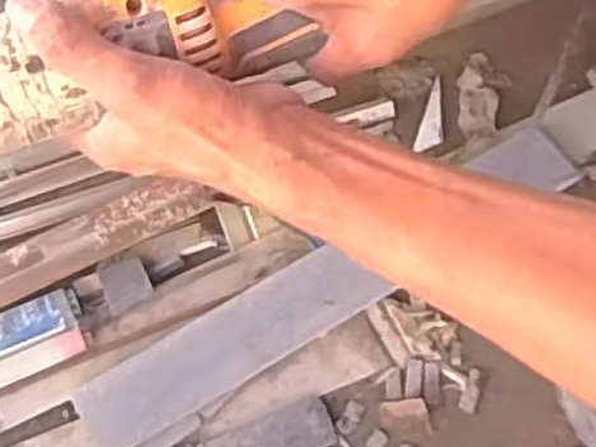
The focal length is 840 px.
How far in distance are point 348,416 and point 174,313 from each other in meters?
0.270

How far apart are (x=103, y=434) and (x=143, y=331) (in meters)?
0.150

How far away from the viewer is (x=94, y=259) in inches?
46.70

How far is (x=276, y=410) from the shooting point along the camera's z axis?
1.129 meters

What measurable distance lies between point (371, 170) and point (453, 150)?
0.981 m

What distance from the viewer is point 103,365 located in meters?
1.120

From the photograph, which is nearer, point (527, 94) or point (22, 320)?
point (22, 320)

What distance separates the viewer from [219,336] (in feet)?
3.760

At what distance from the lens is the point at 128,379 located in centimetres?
108.6

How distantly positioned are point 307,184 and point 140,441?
0.782m

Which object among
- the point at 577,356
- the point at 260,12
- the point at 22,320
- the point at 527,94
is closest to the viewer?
the point at 577,356

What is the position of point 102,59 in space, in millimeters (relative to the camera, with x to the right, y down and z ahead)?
(-84, -70, 354)

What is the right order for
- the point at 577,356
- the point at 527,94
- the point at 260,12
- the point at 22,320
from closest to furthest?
the point at 577,356 → the point at 260,12 → the point at 22,320 → the point at 527,94

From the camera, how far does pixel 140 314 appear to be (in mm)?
1160

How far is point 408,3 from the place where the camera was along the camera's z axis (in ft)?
1.253

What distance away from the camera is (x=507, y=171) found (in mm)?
1310

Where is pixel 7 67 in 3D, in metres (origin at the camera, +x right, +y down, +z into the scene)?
(-0.132, -0.071, 0.367)

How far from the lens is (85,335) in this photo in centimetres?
111.7

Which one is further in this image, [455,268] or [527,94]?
[527,94]

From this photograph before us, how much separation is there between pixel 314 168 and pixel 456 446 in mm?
860

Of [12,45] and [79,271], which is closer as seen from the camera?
[12,45]

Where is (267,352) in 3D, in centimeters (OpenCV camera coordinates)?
(-4.4, 17.3, 115.3)

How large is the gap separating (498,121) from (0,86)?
108.5 cm
